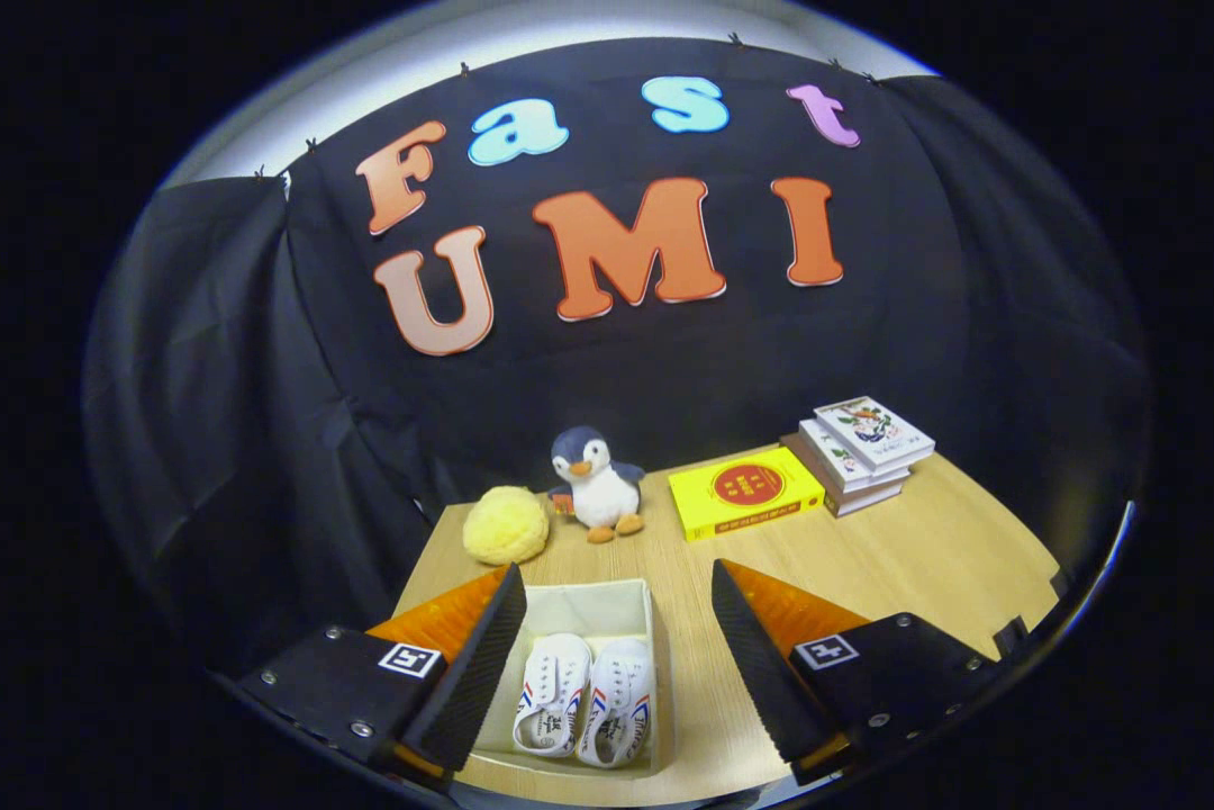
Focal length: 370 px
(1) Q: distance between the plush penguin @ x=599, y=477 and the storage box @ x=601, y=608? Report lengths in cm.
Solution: It's about 28.0 cm.
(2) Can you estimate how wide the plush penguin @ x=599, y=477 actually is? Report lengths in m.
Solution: Best guess: 0.122 m.
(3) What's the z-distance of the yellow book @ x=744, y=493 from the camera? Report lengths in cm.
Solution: Around 61.9 cm.
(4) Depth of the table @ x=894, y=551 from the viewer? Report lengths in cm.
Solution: Estimated at 43.0 cm.
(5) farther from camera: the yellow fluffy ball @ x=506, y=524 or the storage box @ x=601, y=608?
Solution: I think the yellow fluffy ball.
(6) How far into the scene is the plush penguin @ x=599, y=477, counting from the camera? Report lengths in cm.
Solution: The plush penguin @ x=599, y=477 sits about 61.3 cm away.
